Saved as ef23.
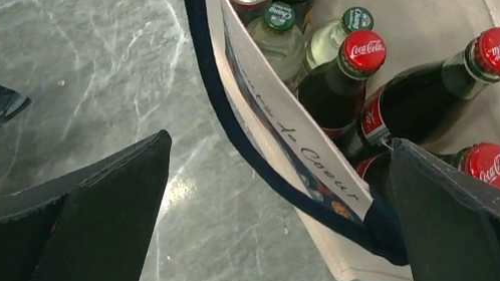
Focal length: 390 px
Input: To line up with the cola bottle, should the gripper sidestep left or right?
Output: right
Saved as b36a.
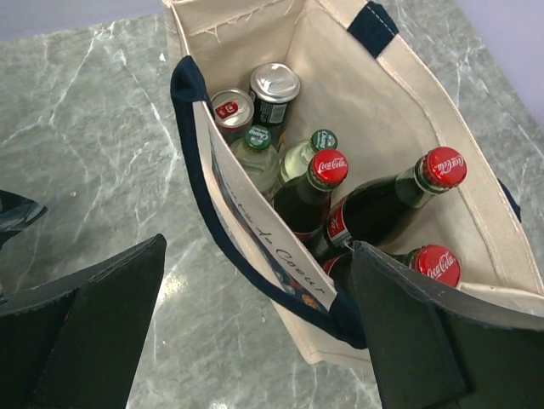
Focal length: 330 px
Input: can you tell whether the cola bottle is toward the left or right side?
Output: right
